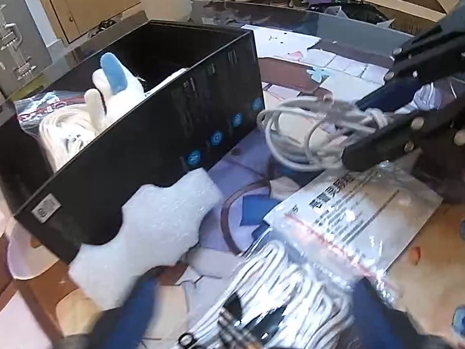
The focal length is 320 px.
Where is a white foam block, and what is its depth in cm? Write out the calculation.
Pixel: (161, 219)
Edge pixels: (122, 208), (175, 263)
Apparent size = √((175 - 122)² + (263 - 208)²) = 76 px
True size ≈ 4.0 cm
Depth = focal length · true size / apparent size = 320 · 4.0 / 76 = 16.8 cm
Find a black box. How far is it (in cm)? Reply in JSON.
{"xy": [184, 126], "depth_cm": 17.7}
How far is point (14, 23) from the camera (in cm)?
110.4
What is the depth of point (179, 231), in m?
0.161
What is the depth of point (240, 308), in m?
0.144
